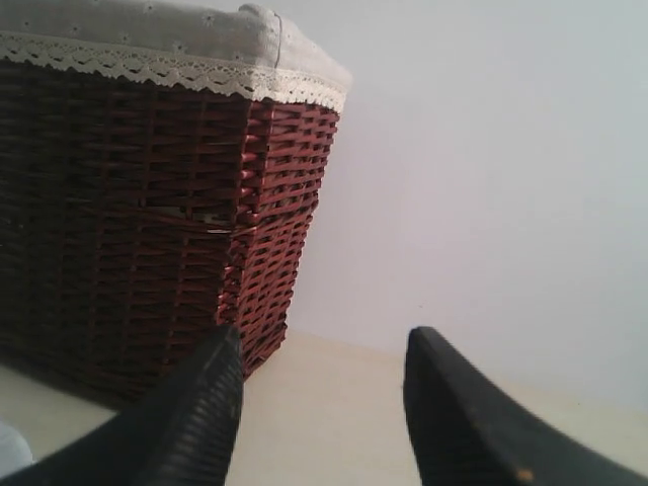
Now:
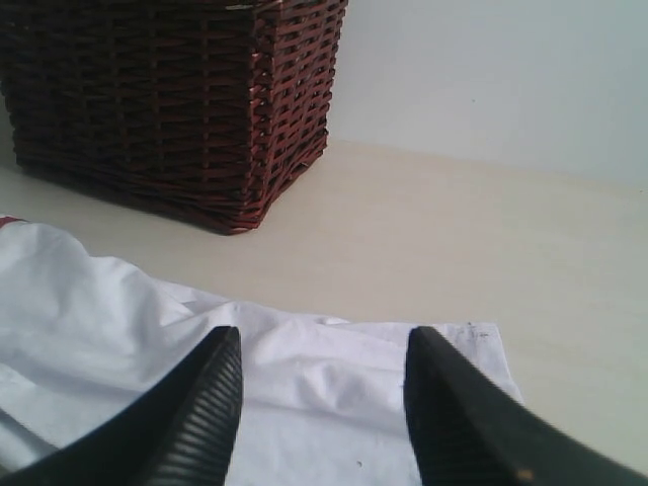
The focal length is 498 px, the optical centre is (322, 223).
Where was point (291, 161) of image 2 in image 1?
[249, 356]
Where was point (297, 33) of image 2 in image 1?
[266, 249]
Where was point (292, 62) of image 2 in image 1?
[259, 271]
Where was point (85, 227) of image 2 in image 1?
[31, 419]
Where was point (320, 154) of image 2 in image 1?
[278, 347]
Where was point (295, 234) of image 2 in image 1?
[245, 436]
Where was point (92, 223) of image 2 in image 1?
[39, 414]
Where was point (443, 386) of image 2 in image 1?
on the gripper
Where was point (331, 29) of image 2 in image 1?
[296, 241]
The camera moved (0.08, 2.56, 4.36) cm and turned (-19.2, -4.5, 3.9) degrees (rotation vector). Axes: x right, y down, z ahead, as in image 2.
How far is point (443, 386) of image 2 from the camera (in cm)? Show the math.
Same point in image 1: it moves with the camera, so can't triangulate
Depth ≈ 9.0 cm
